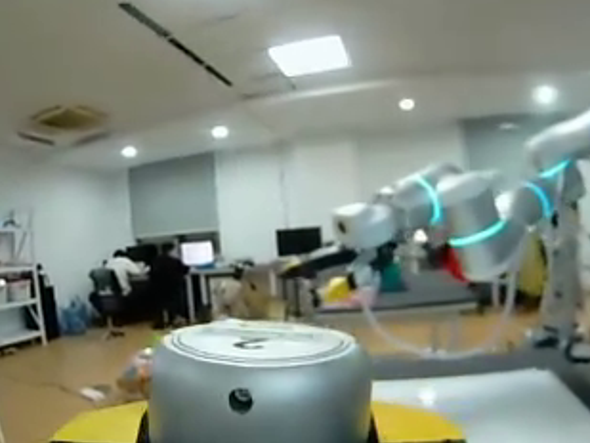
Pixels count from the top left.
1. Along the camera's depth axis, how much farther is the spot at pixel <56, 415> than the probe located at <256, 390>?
Approximately 2.06 metres.
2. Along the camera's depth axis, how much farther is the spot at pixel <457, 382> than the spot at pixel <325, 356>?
Approximately 0.61 metres.
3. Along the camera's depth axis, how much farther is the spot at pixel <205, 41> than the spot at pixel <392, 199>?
Approximately 2.17 metres.
